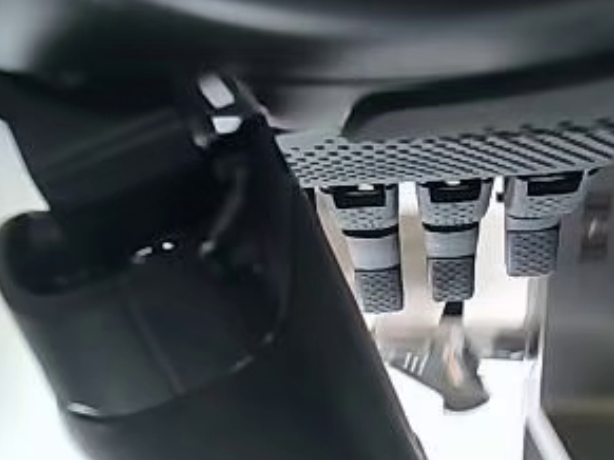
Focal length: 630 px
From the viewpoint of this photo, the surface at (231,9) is 5 cm away.
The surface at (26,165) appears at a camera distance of 6 cm.
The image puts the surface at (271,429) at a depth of 6 cm.
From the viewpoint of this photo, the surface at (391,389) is 7 cm away.
